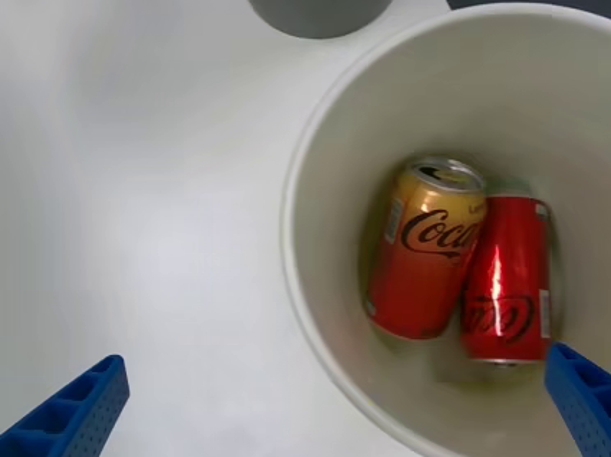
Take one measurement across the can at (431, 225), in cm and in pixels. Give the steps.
Physical span ≈ 12.2 cm
Edge pixels: (401, 336), (451, 158)
Span in the image = √((451 - 401)² + (336 - 158)²) = 185 px
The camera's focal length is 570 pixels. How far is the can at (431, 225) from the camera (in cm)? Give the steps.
Distance = focal length · physical span / span in the image = 570 · 12.2 / 185 = 37.6 cm
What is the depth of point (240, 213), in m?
0.50
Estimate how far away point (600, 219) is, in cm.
36.1
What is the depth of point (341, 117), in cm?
27.7
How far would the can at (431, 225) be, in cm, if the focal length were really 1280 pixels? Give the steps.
Distance = focal length · physical span / span in the image = 1280 · 12.2 / 185 = 84.4 cm
